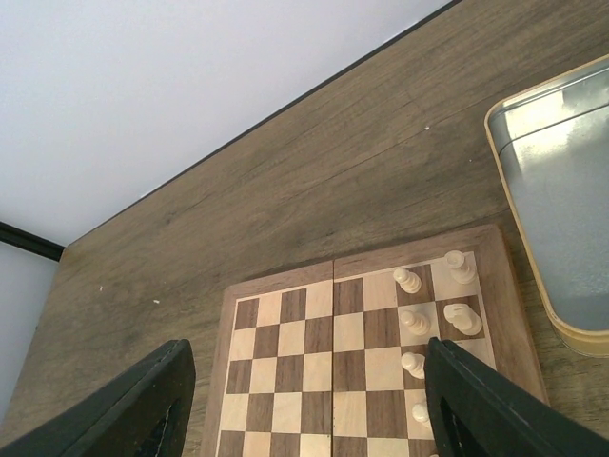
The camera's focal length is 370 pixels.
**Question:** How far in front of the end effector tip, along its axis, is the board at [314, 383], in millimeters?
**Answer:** Close to 151 mm.

